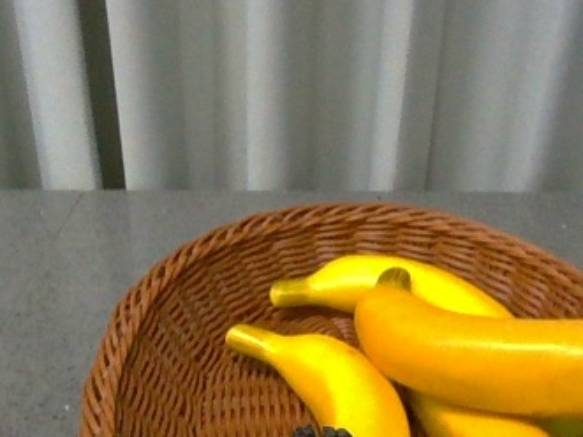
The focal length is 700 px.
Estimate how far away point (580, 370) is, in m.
0.283
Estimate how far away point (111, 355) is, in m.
0.327
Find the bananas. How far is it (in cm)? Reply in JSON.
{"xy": [557, 369], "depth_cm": 28.6}
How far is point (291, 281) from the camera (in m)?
0.427
